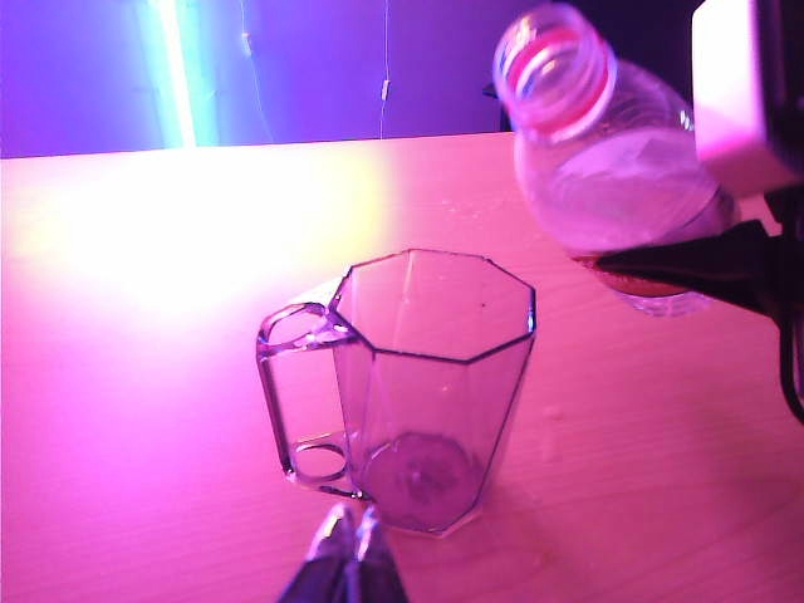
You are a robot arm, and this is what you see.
In the camera on the hand, the bottle at pixel (603, 165) is how much up or down from the gripper center line? (Unit: inches)
1.0 up
The bottle at pixel (603, 165) is on the left or the right of the end effector?
right
find the forward offset of the bottle at pixel (603, 165) from the fingertips along the approach axis
(Unit: inches)
5.1
sideways offset the mug at pixel (434, 376) vs gripper
(Unit: inches)
0.6 right
